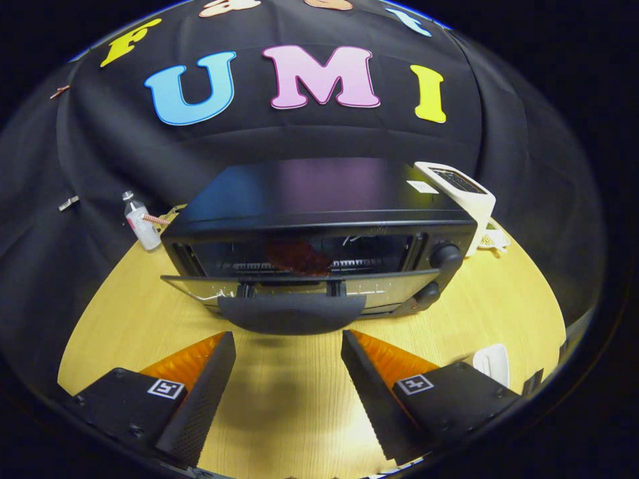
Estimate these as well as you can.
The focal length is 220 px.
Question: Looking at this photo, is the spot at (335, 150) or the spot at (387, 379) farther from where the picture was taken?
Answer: the spot at (335, 150)

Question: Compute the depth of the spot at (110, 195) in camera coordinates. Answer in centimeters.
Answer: ~50.7 cm

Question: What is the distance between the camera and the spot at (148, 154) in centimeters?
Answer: ~50.6 cm

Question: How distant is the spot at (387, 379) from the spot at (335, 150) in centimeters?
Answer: ~70.8 cm

